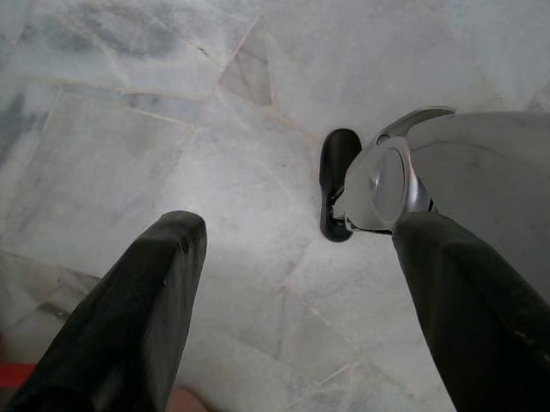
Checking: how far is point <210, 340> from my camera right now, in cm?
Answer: 64.1 centimeters
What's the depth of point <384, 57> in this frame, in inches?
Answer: 22.6 inches
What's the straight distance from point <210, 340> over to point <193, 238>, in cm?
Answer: 61.0 centimeters
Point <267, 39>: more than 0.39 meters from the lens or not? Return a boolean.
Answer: true
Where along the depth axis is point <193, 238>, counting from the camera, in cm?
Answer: 8.9 centimeters
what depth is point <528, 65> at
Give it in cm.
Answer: 57.6 centimeters
